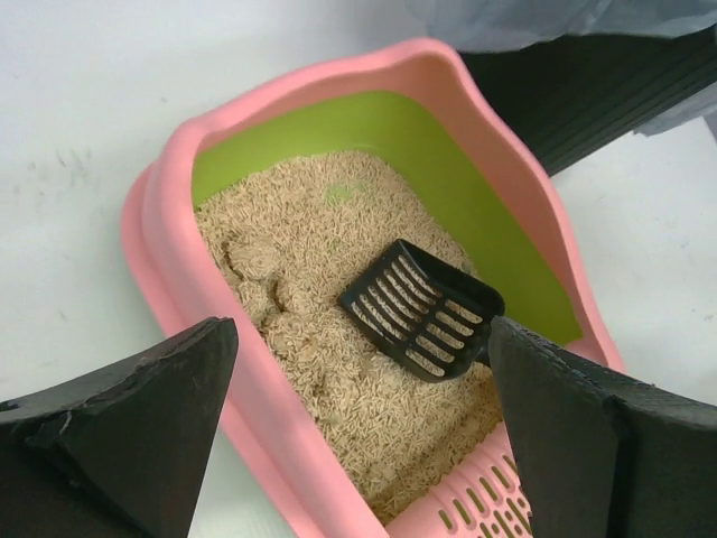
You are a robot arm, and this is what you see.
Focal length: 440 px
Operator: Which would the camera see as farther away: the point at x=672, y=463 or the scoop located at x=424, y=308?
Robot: scoop located at x=424, y=308
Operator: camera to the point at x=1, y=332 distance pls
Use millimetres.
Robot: 298
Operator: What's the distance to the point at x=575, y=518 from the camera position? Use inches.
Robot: 3.5
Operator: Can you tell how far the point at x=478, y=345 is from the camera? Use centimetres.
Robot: 35.7
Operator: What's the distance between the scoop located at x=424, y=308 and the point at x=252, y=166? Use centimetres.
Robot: 18.9
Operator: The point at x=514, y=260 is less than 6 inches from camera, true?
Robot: No.
